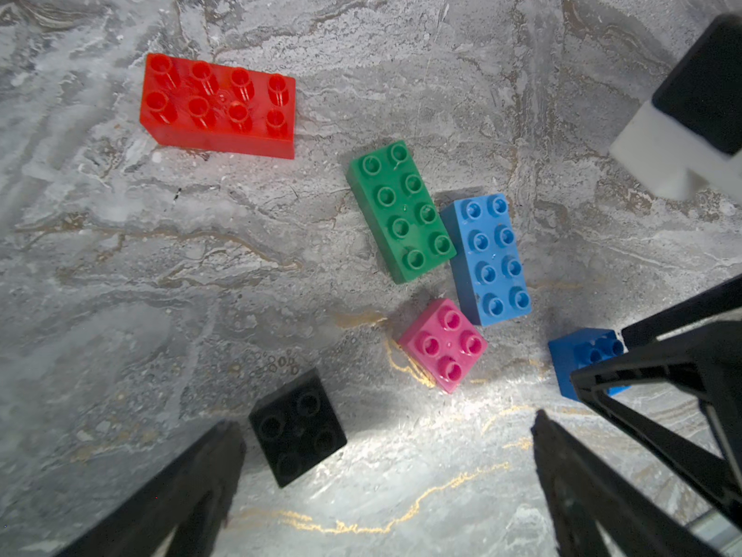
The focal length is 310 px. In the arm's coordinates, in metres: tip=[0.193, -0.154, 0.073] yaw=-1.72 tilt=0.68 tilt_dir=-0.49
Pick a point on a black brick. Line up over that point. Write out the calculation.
Black brick: at (297, 430)
Going straight down, the gripper lands at: (355, 392)
Gap right in the picture: about -0.028 m
Gap up in the picture: about -0.008 m
Picture right, in the arm's axes = (cos(yaw), sin(yaw)) = (cos(-1.72), sin(-1.72)) = (-0.149, -0.989)
Picture up, in the arm's axes = (-sin(yaw), cos(yaw)) = (0.989, -0.149)
Move = gap right * picture right + gap up * picture up = -0.028 * (-0.149, -0.989) + (-0.008) * (0.989, -0.149) = (-0.004, 0.029) m
New position = tip + move = (0.193, -0.154) + (-0.004, 0.029) = (0.189, -0.125) m
Length of the move = sqrt((-0.004)^2 + 0.029^2) = 0.029 m
Lined up already (within 0.02 m)? 0.029 >= 0.02, so no
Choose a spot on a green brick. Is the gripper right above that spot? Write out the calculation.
Green brick: at (400, 212)
Going straight down, the gripper lands at: (355, 392)
Gap right in the picture: about 0.019 m
Gap up in the picture: about 0.084 m
Picture right, in the arm's axes = (cos(yaw), sin(yaw)) = (cos(-1.72), sin(-1.72)) = (-0.149, -0.989)
Picture up, in the arm's axes = (-sin(yaw), cos(yaw)) = (0.989, -0.149)
Move = gap right * picture right + gap up * picture up = 0.019 * (-0.149, -0.989) + 0.084 * (0.989, -0.149) = (0.080, -0.031) m
New position = tip + move = (0.193, -0.154) + (0.080, -0.031) = (0.273, -0.185) m
Length of the move = sqrt(0.080^2 + (-0.031)^2) = 0.086 m
Lined up (within 0.02 m)? 0.086 >= 0.02, so no
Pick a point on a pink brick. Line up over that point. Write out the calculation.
Pink brick: at (444, 345)
Going straight down, the gripper lands at: (355, 392)
Gap right in the picture: about 0.040 m
Gap up in the picture: about 0.022 m
Picture right, in the arm's axes = (cos(yaw), sin(yaw)) = (cos(-1.72), sin(-1.72)) = (-0.149, -0.989)
Picture up, in the arm's axes = (-sin(yaw), cos(yaw)) = (0.989, -0.149)
Move = gap right * picture right + gap up * picture up = 0.040 * (-0.149, -0.989) + 0.022 * (0.989, -0.149) = (0.016, -0.043) m
New position = tip + move = (0.193, -0.154) + (0.016, -0.043) = (0.209, -0.197) m
Length of the move = sqrt(0.016^2 + (-0.043)^2) = 0.046 m
Lined up already (within 0.02 m)? 0.046 >= 0.02, so no
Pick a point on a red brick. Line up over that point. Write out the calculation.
Red brick: at (219, 106)
Going straight down, the gripper lands at: (355, 392)
Gap right in the picture: about -0.067 m
Gap up in the picture: about 0.125 m
Picture right, in the arm's axes = (cos(yaw), sin(yaw)) = (cos(-1.72), sin(-1.72)) = (-0.149, -0.989)
Picture up, in the arm's axes = (-sin(yaw), cos(yaw)) = (0.989, -0.149)
Move = gap right * picture right + gap up * picture up = -0.067 * (-0.149, -0.989) + 0.125 * (0.989, -0.149) = (0.134, 0.048) m
New position = tip + move = (0.193, -0.154) + (0.134, 0.048) = (0.327, -0.106) m
Length of the move = sqrt(0.134^2 + 0.048^2) = 0.142 m
Lined up already (within 0.02 m)? 0.142 >= 0.02, so no
